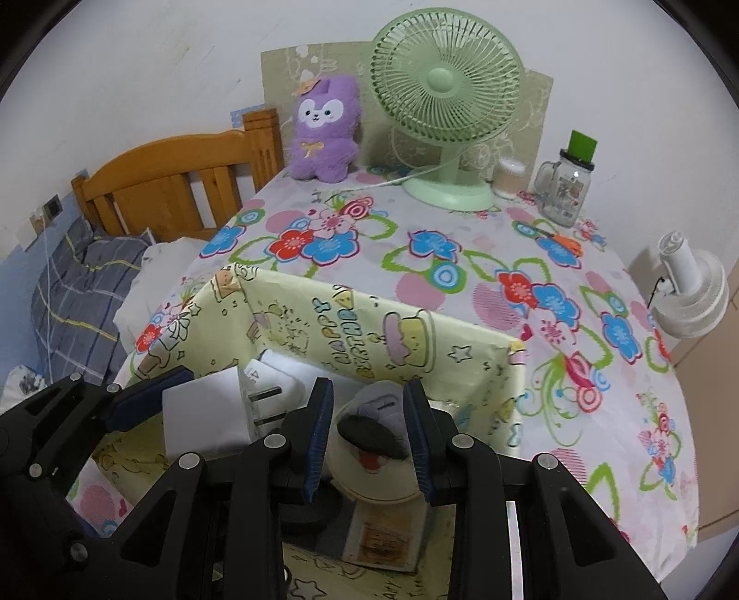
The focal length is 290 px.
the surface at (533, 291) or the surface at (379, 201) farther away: the surface at (379, 201)
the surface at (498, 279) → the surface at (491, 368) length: 19.9 cm
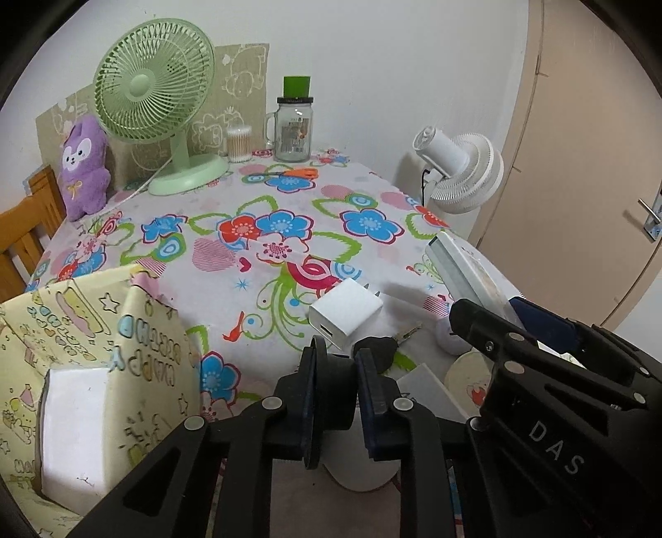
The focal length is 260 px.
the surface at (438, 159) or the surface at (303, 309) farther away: the surface at (438, 159)
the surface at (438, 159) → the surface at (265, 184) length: 49.8 cm
